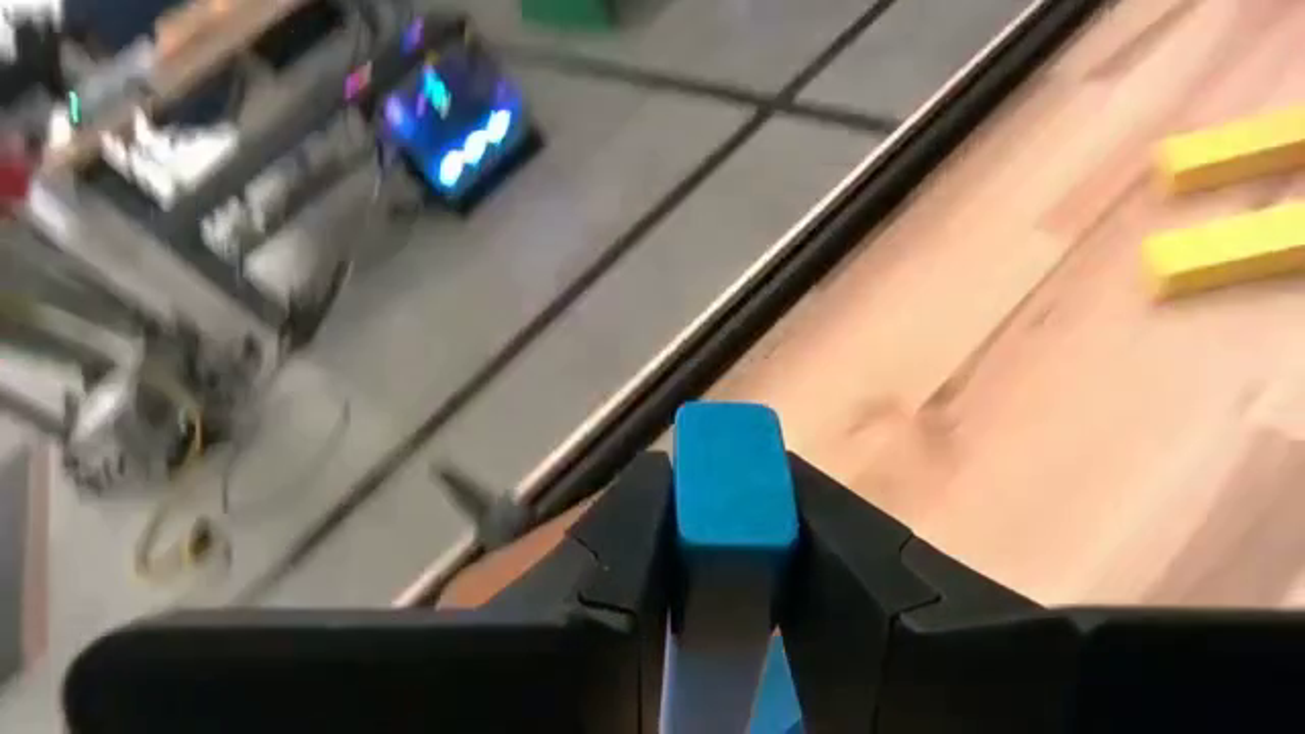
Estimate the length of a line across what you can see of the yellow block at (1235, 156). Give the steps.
Real size ≈ 2.7 cm
Edge pixels: (1228, 124), (1241, 180)
Size in pixels = √((1241 − 1228)² + (180 − 124)²) = 57 px
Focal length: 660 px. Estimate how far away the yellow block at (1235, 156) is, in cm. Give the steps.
Distance = focal length × real size ÷ size in pixels = 660 × 2.7 ÷ 57 = 31.3 cm
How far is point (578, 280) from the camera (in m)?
1.979
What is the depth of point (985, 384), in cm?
29.0
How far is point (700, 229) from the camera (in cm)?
188.1
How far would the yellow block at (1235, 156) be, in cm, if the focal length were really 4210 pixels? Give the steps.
Distance = focal length × real size ÷ size in pixels = 4210 × 2.7 ÷ 57 = 199.4 cm
